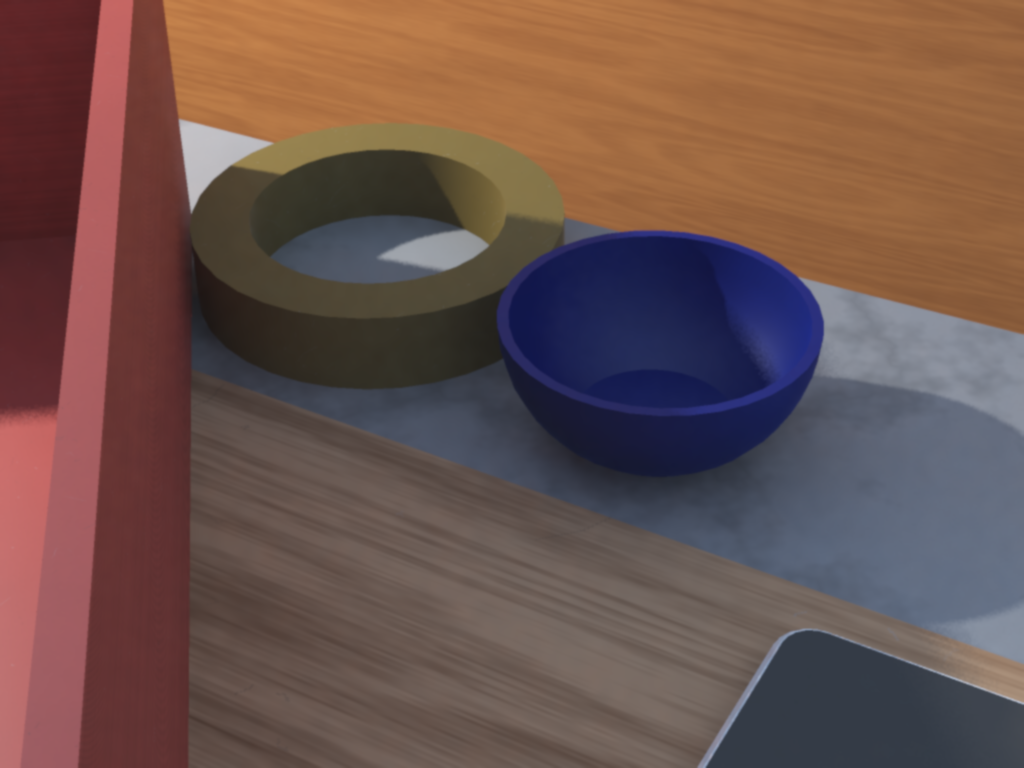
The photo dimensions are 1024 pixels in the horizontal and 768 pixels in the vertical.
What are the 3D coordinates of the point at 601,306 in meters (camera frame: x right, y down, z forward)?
(0.025, -0.022, 0.497)

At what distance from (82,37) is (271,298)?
0.101m

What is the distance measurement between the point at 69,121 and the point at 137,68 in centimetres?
12.7

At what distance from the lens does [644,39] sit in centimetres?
76.2

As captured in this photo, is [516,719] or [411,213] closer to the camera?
[516,719]

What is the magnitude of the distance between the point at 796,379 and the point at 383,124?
7.54 inches

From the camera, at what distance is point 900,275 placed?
76.7cm

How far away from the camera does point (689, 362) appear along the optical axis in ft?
1.631

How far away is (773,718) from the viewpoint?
38.8 centimetres

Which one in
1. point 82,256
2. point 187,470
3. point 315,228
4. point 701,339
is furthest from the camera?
point 315,228

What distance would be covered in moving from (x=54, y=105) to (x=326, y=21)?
0.320 meters

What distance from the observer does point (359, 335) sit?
488mm

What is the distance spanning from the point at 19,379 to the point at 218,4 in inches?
15.95

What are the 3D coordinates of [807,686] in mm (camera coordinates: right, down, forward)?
(65, 67, 395)

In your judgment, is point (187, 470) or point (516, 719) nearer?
point (516, 719)

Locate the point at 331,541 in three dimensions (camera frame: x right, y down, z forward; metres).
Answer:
(-0.045, 0.039, 0.447)

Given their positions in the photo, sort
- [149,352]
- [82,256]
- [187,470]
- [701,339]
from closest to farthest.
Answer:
[82,256], [149,352], [187,470], [701,339]

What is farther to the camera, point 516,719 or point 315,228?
point 315,228

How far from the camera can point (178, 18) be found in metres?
0.877

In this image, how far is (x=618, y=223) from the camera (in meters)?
0.822

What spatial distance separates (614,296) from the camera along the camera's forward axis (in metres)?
0.498

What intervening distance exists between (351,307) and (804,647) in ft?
0.525

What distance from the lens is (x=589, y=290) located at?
495 millimetres
